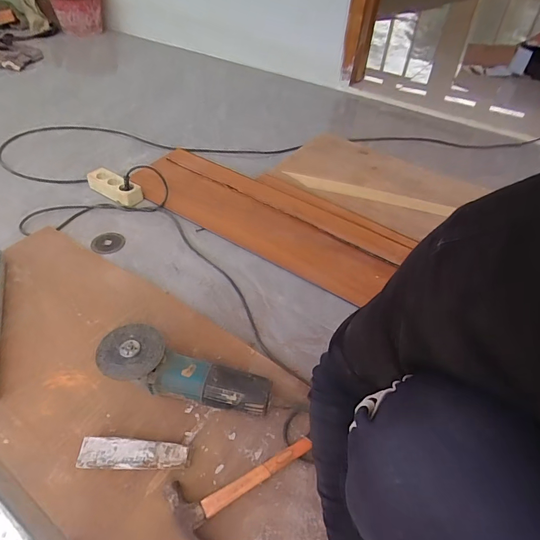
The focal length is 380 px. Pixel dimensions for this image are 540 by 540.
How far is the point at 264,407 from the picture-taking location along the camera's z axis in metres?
0.565

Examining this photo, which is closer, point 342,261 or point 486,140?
point 342,261

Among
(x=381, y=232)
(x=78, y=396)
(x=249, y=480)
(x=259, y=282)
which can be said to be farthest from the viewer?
(x=381, y=232)

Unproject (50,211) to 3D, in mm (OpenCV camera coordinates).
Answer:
(-564, -151, 970)

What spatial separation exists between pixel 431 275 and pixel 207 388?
1.409 ft

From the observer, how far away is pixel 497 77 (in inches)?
67.41

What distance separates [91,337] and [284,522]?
0.444m

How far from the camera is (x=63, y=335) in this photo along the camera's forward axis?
69.1cm

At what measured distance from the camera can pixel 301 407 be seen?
0.582 meters

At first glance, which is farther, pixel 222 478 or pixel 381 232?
pixel 381 232

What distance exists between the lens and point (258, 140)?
1.491m

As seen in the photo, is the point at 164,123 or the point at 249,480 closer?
the point at 249,480

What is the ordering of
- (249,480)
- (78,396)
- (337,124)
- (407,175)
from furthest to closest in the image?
(337,124) > (407,175) > (78,396) > (249,480)

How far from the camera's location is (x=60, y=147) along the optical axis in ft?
4.043

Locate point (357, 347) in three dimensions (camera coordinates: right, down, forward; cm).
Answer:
(7.6, 6.7, 32.5)

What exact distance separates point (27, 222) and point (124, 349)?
0.562m

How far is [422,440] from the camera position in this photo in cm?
19.3

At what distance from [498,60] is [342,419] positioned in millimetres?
2322

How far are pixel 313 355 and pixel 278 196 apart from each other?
479 mm

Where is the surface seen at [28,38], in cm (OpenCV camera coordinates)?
(-135.1, -130.0, 211.9)

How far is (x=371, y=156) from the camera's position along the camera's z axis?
121.3cm

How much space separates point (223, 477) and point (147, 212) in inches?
26.70

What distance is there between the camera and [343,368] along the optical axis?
34.8cm
